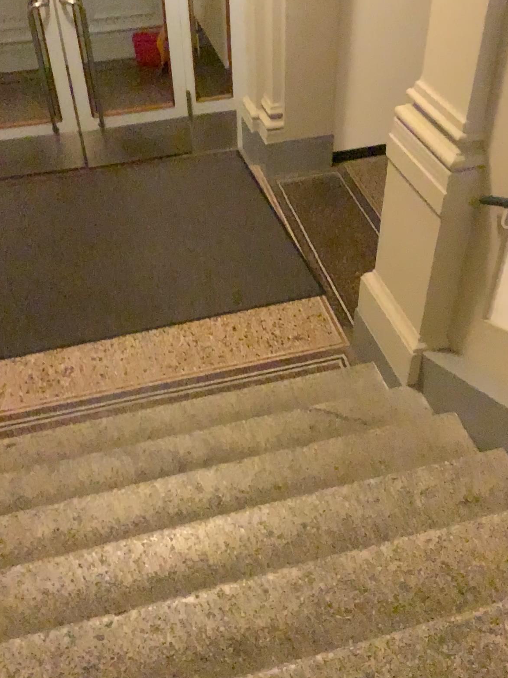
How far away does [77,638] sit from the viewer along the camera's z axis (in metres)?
1.92

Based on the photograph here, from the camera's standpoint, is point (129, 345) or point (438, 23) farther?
point (129, 345)

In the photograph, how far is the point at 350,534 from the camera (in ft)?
7.54

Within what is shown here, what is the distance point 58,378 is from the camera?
373 cm

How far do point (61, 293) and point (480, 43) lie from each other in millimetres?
2855

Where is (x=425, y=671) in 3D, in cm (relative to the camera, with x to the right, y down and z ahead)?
(42, 81, 170)

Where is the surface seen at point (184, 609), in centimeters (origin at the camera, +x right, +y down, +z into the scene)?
(-19, 76, 195)

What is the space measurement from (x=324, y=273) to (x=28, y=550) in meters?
2.54

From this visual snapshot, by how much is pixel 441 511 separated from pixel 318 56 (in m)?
3.63

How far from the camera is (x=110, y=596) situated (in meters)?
2.14

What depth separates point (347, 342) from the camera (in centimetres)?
382

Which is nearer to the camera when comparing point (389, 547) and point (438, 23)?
point (389, 547)

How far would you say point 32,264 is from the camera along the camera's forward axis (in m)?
4.45

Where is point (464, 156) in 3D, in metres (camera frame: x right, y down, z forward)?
(0.78, -0.67, 2.55)

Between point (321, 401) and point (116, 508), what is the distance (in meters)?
1.09

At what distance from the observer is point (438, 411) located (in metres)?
2.99

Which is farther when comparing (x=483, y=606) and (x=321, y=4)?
(x=321, y=4)

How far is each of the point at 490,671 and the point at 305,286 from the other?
2798 mm

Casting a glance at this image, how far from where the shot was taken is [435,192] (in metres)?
2.72

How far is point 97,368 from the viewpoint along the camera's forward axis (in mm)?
3778

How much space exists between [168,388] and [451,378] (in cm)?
148

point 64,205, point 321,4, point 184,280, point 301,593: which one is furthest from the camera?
point 64,205

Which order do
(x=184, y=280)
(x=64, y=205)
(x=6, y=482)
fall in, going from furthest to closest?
(x=64, y=205) > (x=184, y=280) > (x=6, y=482)
